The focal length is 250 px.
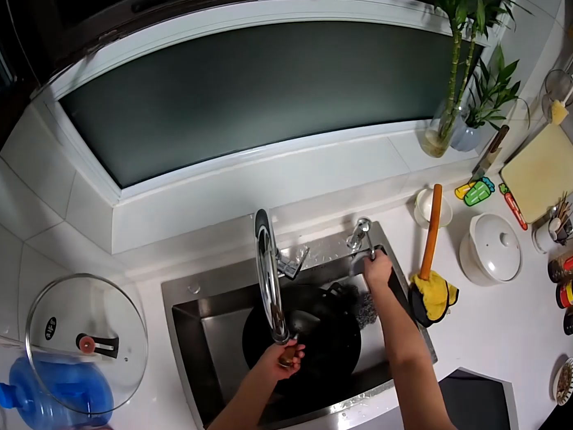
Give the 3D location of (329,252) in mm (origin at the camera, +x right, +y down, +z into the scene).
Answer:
(113, 98, 658)

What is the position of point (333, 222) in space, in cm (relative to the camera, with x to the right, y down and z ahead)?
(12.9, 2.0, 69.4)

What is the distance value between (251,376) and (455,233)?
703 mm

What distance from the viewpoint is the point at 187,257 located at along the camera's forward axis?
60.6cm

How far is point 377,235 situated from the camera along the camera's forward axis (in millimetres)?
684

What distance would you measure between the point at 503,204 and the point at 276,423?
3.476 feet

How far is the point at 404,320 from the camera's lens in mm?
411

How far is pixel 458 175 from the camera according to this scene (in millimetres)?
747

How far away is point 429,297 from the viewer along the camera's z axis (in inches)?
21.41

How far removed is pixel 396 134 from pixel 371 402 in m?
0.734

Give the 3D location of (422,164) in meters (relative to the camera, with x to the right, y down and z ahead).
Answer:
(0.379, -0.144, 0.624)

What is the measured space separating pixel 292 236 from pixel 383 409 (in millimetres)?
531

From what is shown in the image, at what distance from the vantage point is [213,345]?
2.277 ft

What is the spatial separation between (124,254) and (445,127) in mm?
922

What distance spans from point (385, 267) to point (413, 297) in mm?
130

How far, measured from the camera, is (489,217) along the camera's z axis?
54.6 centimetres

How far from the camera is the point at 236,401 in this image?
347 millimetres

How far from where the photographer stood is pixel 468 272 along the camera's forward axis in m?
0.574
